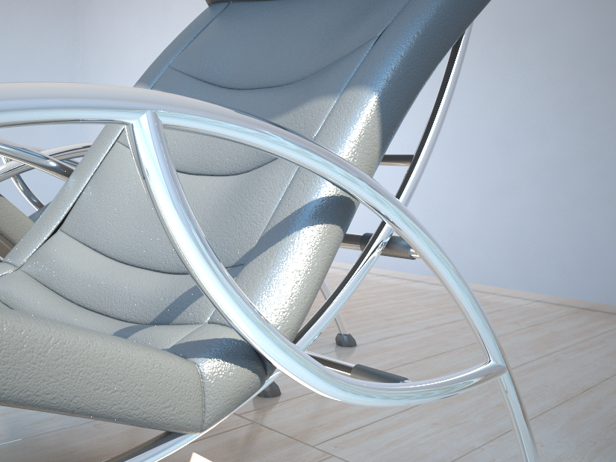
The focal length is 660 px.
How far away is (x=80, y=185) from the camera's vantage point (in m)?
1.23

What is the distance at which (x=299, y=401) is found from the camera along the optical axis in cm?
176

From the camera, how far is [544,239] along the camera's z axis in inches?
137

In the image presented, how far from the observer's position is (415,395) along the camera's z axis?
3.01 ft

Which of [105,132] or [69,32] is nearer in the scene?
[105,132]

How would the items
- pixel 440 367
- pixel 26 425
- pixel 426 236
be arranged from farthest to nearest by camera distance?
pixel 440 367, pixel 26 425, pixel 426 236

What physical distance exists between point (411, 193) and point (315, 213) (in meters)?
0.21

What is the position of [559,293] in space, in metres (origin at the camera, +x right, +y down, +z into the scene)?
(1.29, 0.32, 3.43)

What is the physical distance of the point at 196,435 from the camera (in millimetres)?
718

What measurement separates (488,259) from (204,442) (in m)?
2.56

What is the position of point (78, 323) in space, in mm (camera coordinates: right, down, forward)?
(-330, 133, 940)

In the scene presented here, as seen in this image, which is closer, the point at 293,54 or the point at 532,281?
the point at 293,54

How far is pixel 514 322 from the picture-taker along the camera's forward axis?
2.93 meters

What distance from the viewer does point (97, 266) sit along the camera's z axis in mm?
1082

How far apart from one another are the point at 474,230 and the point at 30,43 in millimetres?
4734

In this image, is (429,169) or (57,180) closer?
(429,169)

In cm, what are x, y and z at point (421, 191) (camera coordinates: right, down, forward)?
(67, -23, 397)

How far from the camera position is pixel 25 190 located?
2.23 m

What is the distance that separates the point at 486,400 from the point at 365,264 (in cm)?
111

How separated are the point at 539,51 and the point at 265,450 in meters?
2.78

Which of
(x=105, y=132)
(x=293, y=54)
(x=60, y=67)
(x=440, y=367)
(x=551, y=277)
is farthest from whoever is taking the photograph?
(x=60, y=67)

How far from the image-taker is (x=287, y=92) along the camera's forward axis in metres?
1.09

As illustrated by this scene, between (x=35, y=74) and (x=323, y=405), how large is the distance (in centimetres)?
566
